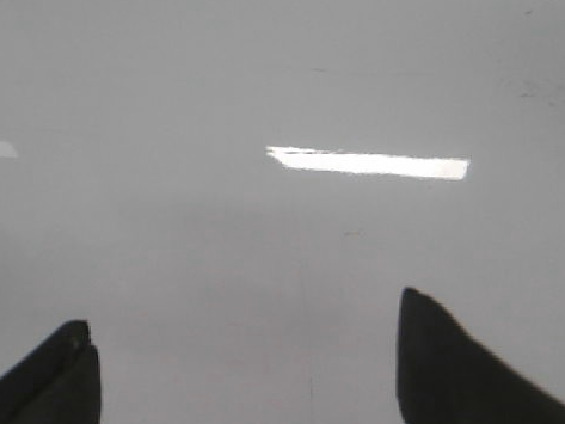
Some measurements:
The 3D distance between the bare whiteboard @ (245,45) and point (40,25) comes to 13.4 centimetres.
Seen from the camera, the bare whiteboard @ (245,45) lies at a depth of 36.2 centimetres.
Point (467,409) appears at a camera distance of 8.9 centimetres.
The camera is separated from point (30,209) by 37.4 centimetres.
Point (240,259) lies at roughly 36.8 centimetres from the camera.
